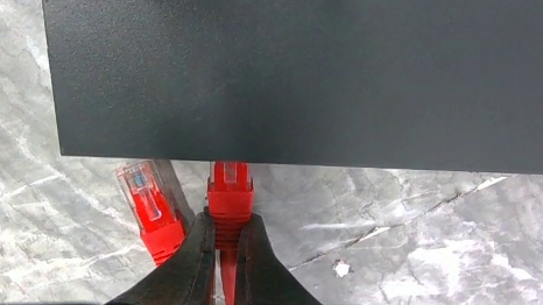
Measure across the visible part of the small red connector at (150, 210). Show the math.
Real size ≈ 1.2 cm
Edges: (136, 218), (170, 201)
Apparent size = √((170 − 136)² + (218 − 201)²) = 38 px
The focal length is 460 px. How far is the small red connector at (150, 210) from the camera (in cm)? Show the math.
Depth = focal length × real size / apparent size = 460 × 1.2 / 38 = 14.5 cm
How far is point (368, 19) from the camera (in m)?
0.103
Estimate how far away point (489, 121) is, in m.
0.115
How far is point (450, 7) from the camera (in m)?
0.103
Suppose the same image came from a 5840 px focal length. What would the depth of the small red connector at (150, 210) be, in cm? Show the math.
Depth = focal length × real size / apparent size = 5840 × 1.2 / 38 = 184.4 cm
